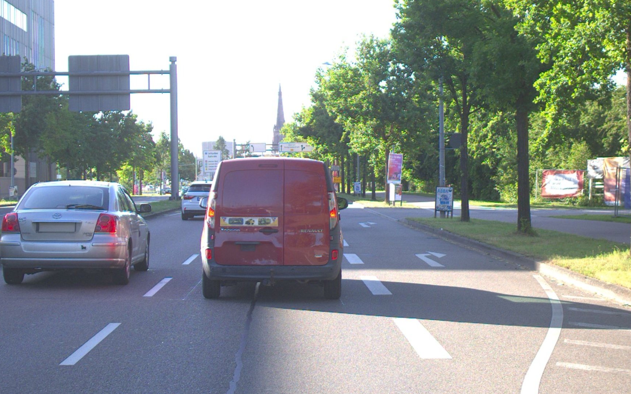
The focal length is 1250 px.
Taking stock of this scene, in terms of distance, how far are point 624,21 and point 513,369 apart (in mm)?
10704

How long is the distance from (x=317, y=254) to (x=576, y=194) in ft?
179

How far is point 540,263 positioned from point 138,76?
47904mm

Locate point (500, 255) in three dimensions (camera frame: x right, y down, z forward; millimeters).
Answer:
(3698, 1159, 25017)

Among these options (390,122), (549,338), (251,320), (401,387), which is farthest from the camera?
(390,122)

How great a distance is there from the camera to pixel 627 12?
19.1 m

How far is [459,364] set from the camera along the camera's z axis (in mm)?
10264

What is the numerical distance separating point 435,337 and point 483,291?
16.9 ft

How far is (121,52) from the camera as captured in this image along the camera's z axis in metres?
66.9

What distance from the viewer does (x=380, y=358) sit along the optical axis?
1062 centimetres

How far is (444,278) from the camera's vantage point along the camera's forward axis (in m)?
19.1

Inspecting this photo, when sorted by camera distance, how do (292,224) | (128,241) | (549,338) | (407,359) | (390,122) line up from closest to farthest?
(407,359), (549,338), (292,224), (128,241), (390,122)

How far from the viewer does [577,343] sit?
11.7 meters

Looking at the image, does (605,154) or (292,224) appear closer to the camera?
(292,224)

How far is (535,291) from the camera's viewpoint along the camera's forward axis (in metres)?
17.0

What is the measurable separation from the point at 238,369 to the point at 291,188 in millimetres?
5005

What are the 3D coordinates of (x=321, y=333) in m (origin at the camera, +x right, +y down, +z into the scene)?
(0.06, 1.33, 12.35)

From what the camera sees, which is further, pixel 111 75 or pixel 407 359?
pixel 111 75

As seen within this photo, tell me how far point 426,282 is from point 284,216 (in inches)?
171

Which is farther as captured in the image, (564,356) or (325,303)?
(325,303)

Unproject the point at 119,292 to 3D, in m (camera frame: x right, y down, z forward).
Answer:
(-2.57, 1.25, 16.44)

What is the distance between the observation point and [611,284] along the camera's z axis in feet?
55.8

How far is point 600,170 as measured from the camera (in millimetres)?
66983
